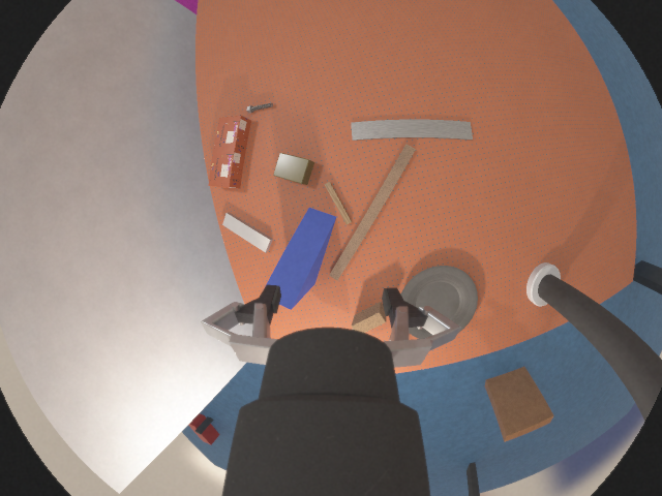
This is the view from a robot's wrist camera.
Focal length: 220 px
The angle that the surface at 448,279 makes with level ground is 20 deg.
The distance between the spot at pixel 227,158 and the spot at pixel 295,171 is 6.1 inches.
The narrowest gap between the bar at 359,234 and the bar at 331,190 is 0.6 inches.
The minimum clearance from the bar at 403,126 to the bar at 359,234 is 0.5 inches.
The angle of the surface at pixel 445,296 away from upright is 90 deg.
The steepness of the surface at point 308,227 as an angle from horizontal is 40 deg.
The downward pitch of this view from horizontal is 72 deg.
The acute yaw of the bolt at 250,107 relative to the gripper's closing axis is 1 deg.
